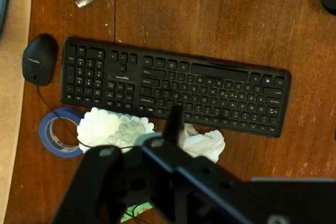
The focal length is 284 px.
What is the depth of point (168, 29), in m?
0.55
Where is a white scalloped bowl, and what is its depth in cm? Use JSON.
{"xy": [99, 125], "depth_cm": 55.9}
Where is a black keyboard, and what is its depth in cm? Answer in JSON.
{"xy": [198, 90], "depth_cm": 56.3}
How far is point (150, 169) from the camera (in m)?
0.11
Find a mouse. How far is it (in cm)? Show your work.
Pixel: (38, 59)
Opposite edges: (33, 84), (45, 33)
Size in the image = √((45 - 33)² + (84 - 33)²) = 52 px
Physical size ≈ 10.6 cm
Distance = focal length × physical size / size in the image = 284 × 10.6 / 52 = 57.9 cm
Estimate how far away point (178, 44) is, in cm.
55.8
